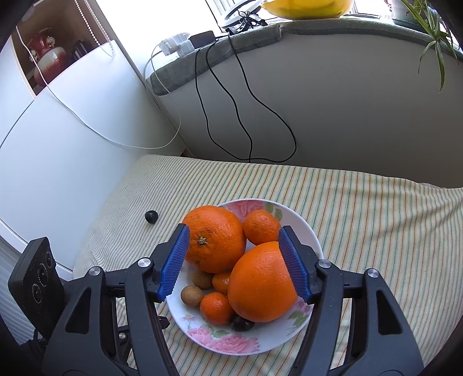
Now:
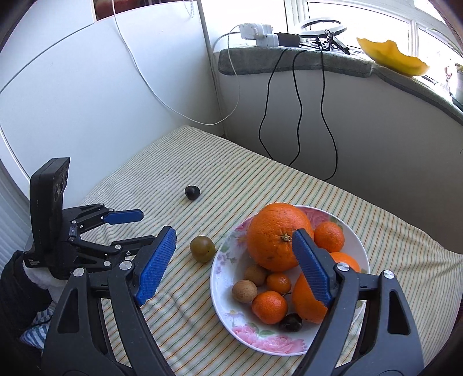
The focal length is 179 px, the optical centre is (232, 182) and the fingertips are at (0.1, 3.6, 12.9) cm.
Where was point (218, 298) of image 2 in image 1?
[173, 304]
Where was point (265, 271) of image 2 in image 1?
[208, 274]
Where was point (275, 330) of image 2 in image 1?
[229, 330]
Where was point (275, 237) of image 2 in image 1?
[193, 242]
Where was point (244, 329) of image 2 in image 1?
[199, 330]
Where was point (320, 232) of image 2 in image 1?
[245, 225]
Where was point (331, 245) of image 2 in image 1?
[258, 236]
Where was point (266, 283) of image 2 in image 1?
[212, 285]
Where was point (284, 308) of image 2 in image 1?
[226, 307]
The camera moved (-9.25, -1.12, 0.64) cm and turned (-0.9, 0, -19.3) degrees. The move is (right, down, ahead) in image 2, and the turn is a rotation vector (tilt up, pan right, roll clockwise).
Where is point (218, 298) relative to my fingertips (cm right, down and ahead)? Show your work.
In image 1: (173, 304)
Lens distortion: too large to triangulate
Depth by eye ~ 15.1 cm
Right of the camera ~ -1.4 cm
Down from the camera ~ 11.6 cm
Offset = (right, down, depth) - fingertips = (-1.4, 11.6, 15.1) - (0.1, 3.6, 12.9) = (-1.5, 8.0, 2.2) cm
Would closing now pinch that exact spot? no
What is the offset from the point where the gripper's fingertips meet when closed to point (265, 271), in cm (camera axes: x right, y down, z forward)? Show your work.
In image 1: (208, 274)
Lens distortion: too large to triangulate
Depth by eye ~ 17.0 cm
Right of the camera ~ 3.5 cm
Down from the camera ~ 9.4 cm
Offset = (right, down, depth) - fingertips = (3.5, 9.4, 17.0) - (0.1, 3.6, 12.9) = (3.4, 5.8, 4.1) cm
Would closing now pinch that exact spot? no
